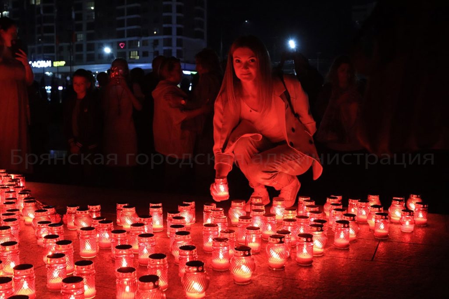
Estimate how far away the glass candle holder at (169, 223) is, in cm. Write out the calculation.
Endpoints: (179, 211), (166, 235)
Real size ≈ 21.5 cm
Size in pixels = √((179 - 166)² + (235 - 211)²) = 27 px
Focal length ≈ 530 px
Depth = focal length · real size / size in pixels = 530 · 21.5 / 27 = 422.0 cm
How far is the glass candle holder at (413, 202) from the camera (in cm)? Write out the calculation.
Endpoints: (413, 194), (413, 210)
Real size ≈ 15.6 cm
Size in pixels = 210 - 194 = 16 px
Depth = focal length · real size / size in pixels = 530 · 15.6 / 16 = 516.8 cm
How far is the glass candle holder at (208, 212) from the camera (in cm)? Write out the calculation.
Endpoints: (209, 202), (209, 222)
Real size ≈ 16.9 cm
Size in pixels = 222 - 202 = 20 px
Depth = focal length · real size / size in pixels = 530 · 16.9 / 20 = 447.9 cm
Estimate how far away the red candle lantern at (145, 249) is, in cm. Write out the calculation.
Endpoints: (146, 233), (146, 265)
Real size ≈ 21.9 cm
Size in pixels = 265 - 233 = 32 px
Depth = focal length · real size / size in pixels = 530 · 21.9 / 32 = 362.7 cm
